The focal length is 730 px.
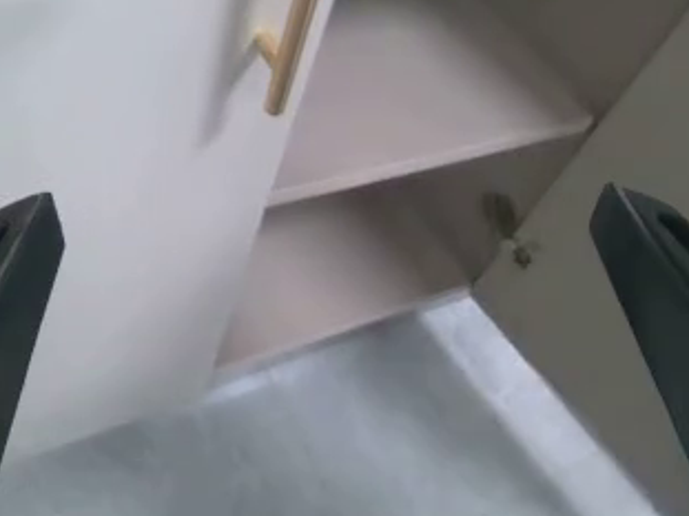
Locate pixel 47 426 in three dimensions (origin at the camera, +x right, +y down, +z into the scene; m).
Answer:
(-0.267, 0.152, 0.633)

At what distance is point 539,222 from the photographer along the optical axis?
808mm

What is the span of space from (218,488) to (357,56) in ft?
1.539

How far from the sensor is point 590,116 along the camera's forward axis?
2.343 ft

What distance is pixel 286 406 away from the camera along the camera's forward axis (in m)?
0.851

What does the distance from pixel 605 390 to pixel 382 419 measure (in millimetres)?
252

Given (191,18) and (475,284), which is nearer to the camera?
(191,18)

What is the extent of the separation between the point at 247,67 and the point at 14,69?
0.124 meters

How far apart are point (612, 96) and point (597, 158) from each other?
0.204 ft

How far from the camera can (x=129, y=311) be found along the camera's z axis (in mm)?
536

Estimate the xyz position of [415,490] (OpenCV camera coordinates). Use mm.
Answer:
(80, 268, 851)

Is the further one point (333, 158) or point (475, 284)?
point (475, 284)

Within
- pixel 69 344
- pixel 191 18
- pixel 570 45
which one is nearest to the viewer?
pixel 191 18

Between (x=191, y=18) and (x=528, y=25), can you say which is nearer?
(x=191, y=18)

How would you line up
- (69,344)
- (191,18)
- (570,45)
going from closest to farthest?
1. (191,18)
2. (69,344)
3. (570,45)

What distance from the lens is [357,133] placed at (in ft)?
1.996

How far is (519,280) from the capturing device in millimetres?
853

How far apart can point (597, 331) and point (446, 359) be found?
0.710ft

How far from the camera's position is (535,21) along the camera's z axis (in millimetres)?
753

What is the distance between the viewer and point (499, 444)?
0.923 metres

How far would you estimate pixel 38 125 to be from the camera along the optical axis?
1.134 ft

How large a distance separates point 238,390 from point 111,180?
478mm

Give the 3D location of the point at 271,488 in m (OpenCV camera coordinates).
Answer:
(-0.081, 0.252, 0.794)
